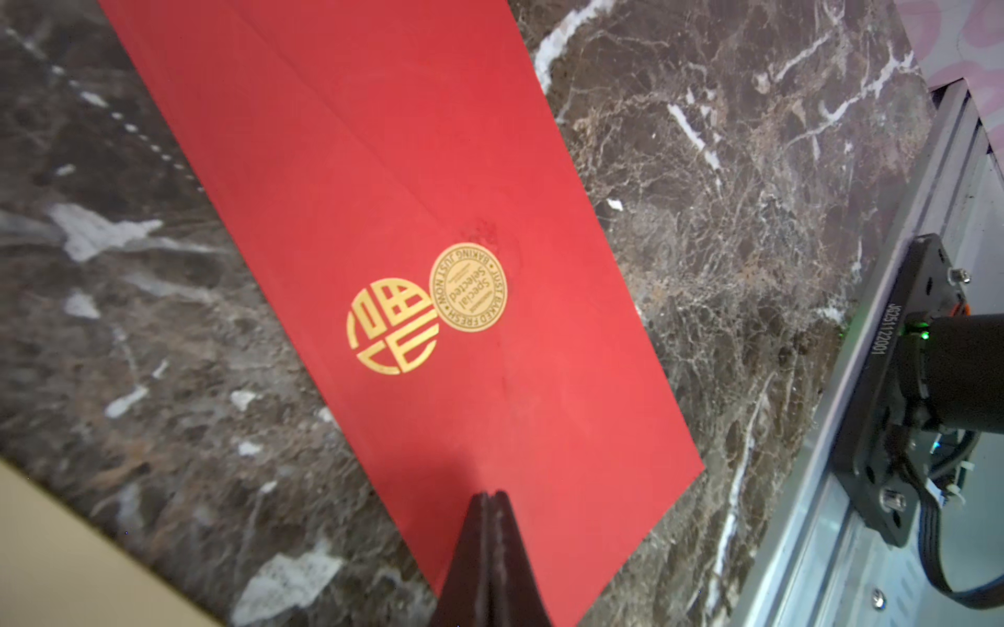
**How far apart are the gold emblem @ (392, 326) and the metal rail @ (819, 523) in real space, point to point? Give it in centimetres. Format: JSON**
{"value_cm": 23.7}

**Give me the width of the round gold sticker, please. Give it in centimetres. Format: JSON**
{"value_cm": 2.5}

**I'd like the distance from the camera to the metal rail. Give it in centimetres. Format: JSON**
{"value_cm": 18.2}

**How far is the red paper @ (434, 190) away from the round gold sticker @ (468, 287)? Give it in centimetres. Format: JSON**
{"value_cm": 3.0}

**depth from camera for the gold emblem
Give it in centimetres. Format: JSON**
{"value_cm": 10.1}

